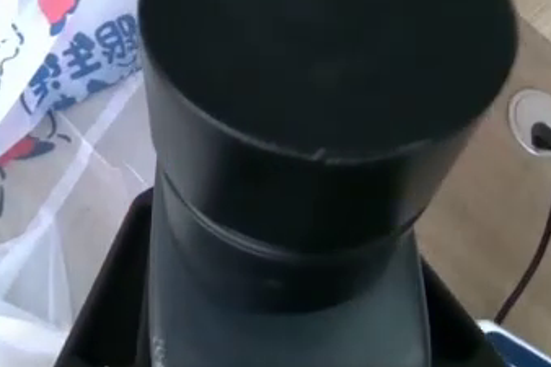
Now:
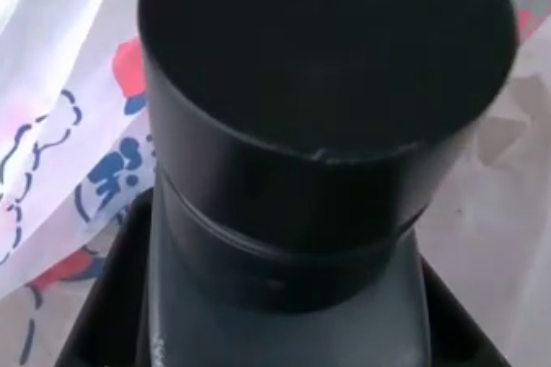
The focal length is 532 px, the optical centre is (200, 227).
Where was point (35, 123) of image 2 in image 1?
[1, 43]
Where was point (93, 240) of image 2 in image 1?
[34, 130]
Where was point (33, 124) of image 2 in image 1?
[0, 44]
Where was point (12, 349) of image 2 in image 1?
out of view
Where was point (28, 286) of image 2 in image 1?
out of view
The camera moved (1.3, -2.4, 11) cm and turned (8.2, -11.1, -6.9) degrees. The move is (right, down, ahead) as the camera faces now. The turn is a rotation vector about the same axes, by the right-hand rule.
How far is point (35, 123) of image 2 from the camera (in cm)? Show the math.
Same point in image 1: (1, 43)
Lens distortion: small
With the camera's turn undone = (1, 43) rotated by (-8.2, 11.1, 6.9) degrees = (134, 117)
Disparity in x = 134 − 35 = 99 px
Pixels from centre = 134 − 200 = -66 px
Depth = (focal length × move right − pixels from centre × move ahead) / disparity = (532 × 1.3 − (-66) × 11) / 99 = (691.6 − (-726)) / 99 = 1417.6 / 99 = 14.3 cm
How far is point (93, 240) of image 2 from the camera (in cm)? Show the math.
Same point in image 1: (34, 130)
Lens distortion: small
With the camera's turn undone = (34, 130) rotated by (-8.2, 11.1, 6.9) degrees = (151, 197)
Disparity in x = 151 − 93 = 58 px
Pixels from centre = 151 − 200 = -49 px
Depth = (focal length × move right − pixels from centre × move ahead) / disparity = (532 × 1.3 − (-49) × 11) / 58 = (691.6 − (-539)) / 58 = 1230.6 / 58 = 21.2 cm
